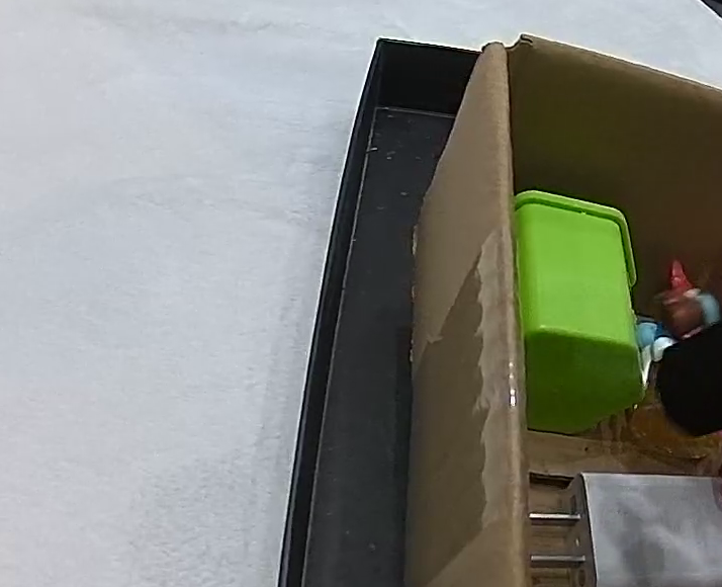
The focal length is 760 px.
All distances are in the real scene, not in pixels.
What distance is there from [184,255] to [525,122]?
0.130 metres

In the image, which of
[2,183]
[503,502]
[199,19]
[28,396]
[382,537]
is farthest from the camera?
[199,19]

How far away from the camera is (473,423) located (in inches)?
4.98

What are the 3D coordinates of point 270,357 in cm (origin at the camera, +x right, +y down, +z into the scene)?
(-2.9, 2.0, 24.3)

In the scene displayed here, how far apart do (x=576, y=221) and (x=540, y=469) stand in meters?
0.073

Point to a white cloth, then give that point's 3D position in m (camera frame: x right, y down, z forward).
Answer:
(13, 211), at (-0.139, -0.038, 0.279)

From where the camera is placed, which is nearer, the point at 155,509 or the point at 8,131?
the point at 155,509

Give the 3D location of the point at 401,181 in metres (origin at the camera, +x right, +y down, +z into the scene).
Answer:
(0.016, -0.045, 0.302)

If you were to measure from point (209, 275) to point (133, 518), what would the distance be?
0.093 m

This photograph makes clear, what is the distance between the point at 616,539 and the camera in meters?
0.185

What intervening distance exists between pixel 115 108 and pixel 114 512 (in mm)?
191

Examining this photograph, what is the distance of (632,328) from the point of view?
0.623 feet

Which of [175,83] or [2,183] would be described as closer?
[2,183]

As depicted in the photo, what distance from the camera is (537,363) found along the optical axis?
19.5 cm

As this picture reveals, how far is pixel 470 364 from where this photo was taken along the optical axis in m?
0.136

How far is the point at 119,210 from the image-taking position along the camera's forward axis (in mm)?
282

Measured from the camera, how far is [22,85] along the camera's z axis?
0.332 m

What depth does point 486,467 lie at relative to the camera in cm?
11.5
